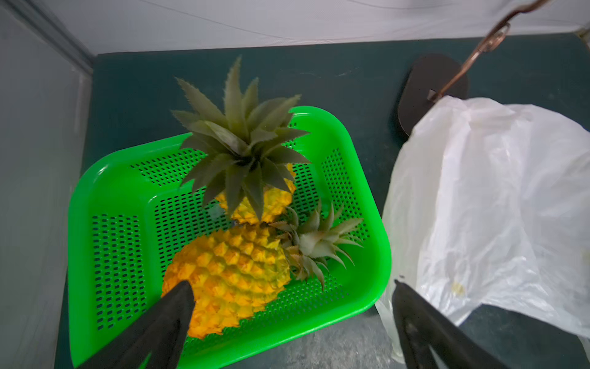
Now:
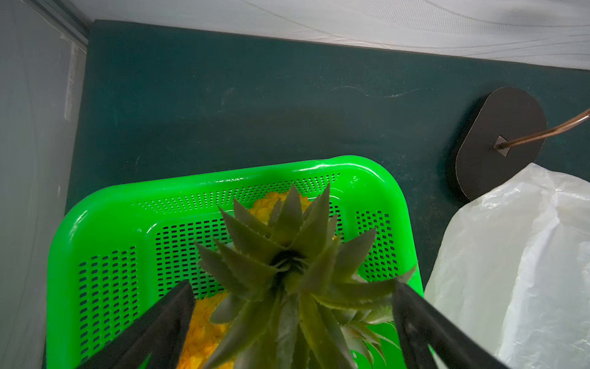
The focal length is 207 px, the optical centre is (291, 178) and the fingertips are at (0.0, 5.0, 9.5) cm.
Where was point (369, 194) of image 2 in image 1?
[323, 139]
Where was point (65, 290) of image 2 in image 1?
[83, 231]
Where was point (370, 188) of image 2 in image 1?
[322, 132]
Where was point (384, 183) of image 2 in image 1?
[329, 122]
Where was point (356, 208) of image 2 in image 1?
[320, 160]
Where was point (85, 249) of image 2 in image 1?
[98, 206]
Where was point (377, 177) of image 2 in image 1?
[324, 120]
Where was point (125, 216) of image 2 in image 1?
[127, 179]
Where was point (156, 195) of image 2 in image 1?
[152, 155]
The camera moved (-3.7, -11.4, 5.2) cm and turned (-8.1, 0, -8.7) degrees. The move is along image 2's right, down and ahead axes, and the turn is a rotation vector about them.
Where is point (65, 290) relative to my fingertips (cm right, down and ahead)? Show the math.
In image 1: (83, 231)
Lens distortion: small
Without the rotation = (83, 231) rotated by (8.1, 0, 8.7) degrees = (83, 170)
Disparity in y = 170 - 290 = -120 px
Pixels from centre = 170 - 178 = -8 px
Depth = (focal length * move down - pixels from centre * move ahead) / disparity = (207 * (-11.4) - (-8) * 5.2) / (-120) = (-2359.8 - (-41.6)) / (-120) = -2318.2 / (-120) = 19.3 cm
Right of the camera ≈ -21.1 cm
Down from the camera ≈ 9.9 cm
Offset = (right, down, depth) - fingertips = (-21.1, 9.9, 19.3) - (0.0, 5.0, 9.5) = (-21.1, 4.9, 9.8) cm
Would closing now pinch that exact spot? no
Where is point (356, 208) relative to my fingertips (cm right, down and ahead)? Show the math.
In image 1: (320, 160)
Lens distortion: small
Without the rotation = (320, 160) rotated by (8.1, 0, 8.7) degrees = (325, 135)
Disparity in y = 135 - 208 = -73 px
Pixels from centre = 135 - 178 = -43 px
Depth = (focal length * move down - pixels from centre * move ahead) / disparity = (207 * (-11.4) - (-43) * 5.2) / (-73) = (-2359.8 - (-223.6)) / (-73) = -2136.2 / (-73) = 29.3 cm
Right of the camera ≈ 9.2 cm
Down from the camera ≈ 4.0 cm
Offset = (right, down, depth) - fingertips = (9.2, 4.0, 29.3) - (0.0, 5.0, 9.5) = (9.2, -1.0, 19.8) cm
Would closing now pinch that exact spot? no
